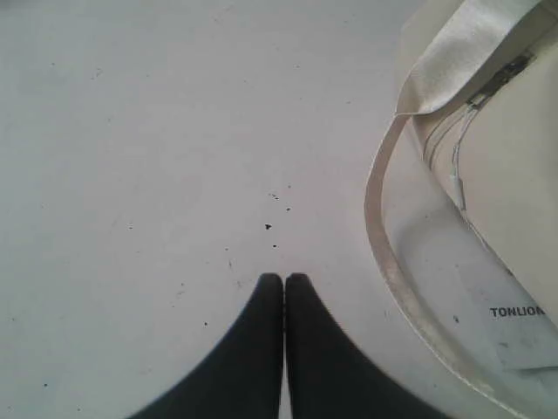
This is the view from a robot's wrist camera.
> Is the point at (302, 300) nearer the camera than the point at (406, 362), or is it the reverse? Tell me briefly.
That's the point at (302, 300).
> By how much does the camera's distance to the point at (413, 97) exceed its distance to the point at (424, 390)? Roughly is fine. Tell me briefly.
I'd say 47 millimetres.
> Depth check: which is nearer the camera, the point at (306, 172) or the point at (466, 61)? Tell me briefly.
The point at (466, 61) is nearer.
